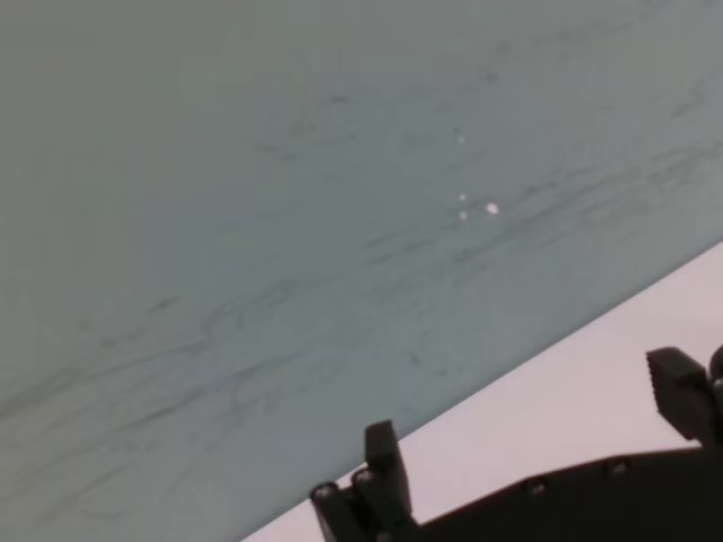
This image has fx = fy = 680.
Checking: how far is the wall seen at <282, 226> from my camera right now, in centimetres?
approx. 45.2 cm
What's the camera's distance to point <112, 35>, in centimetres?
approx. 40.2 cm
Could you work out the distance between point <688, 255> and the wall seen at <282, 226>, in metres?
approx. 0.379 m
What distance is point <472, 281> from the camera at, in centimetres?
approx. 51.7 cm
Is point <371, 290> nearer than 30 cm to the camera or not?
no
